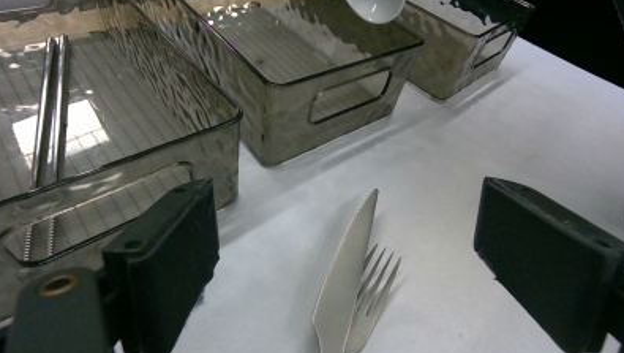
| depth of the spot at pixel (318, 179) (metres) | 0.266 |
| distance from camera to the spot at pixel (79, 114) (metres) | 0.270 |
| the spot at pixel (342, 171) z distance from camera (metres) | 0.276 |
